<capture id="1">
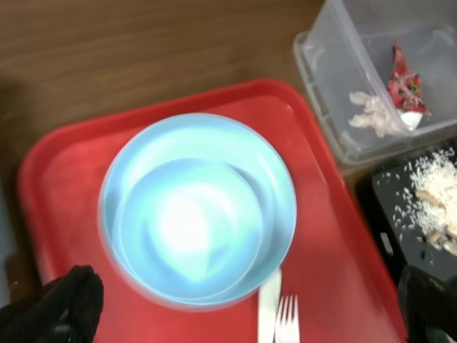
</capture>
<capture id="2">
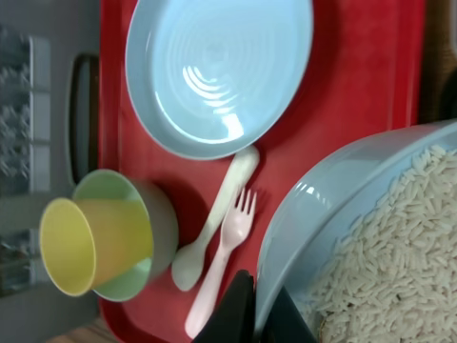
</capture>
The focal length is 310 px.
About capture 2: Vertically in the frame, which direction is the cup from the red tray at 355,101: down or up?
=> Down
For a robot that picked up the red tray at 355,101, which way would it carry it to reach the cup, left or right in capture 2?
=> Left
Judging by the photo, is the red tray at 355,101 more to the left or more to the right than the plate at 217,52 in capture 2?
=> Right
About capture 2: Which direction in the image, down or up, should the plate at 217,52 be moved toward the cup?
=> Down
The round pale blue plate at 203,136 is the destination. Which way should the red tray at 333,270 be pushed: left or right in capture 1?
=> Left
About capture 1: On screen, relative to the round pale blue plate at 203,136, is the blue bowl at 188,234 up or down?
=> Down
